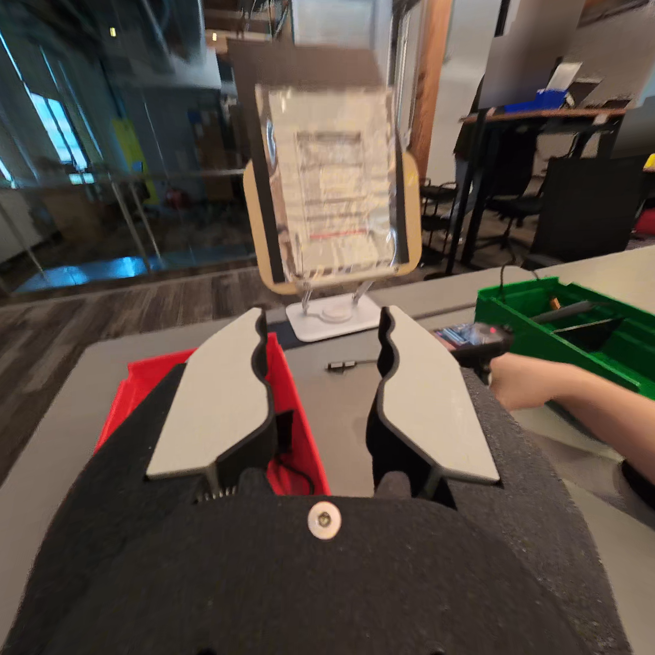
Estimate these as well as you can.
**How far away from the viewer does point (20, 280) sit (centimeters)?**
281.8cm

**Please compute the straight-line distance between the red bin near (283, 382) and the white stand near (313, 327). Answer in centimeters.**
25.8cm

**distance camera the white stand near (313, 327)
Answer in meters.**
0.636m

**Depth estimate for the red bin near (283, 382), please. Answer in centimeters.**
39.2cm

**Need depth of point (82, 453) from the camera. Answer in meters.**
0.386m

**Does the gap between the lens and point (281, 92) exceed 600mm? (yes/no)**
no

